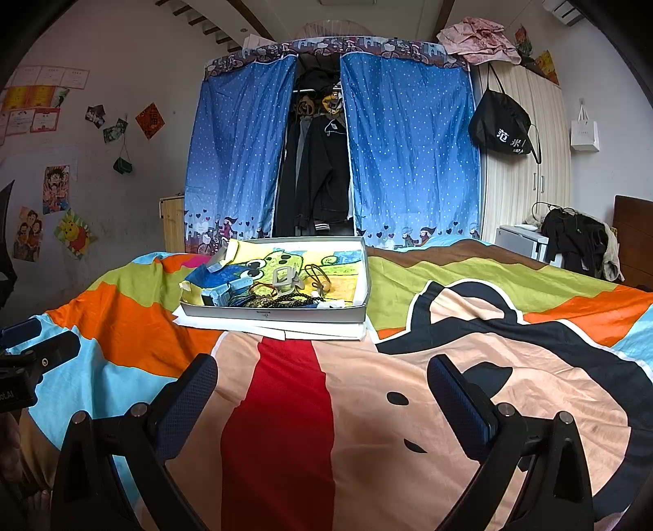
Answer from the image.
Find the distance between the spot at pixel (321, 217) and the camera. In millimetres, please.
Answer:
1314 millimetres from the camera.
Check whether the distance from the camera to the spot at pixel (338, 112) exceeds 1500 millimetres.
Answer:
No
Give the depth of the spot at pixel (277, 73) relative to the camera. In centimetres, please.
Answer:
Estimated at 98.0 centimetres.
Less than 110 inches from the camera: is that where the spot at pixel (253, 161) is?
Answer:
Yes
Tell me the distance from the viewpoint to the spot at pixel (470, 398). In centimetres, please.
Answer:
Roughly 7.0 centimetres.
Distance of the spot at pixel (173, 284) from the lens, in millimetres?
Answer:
Roughly 582 millimetres.
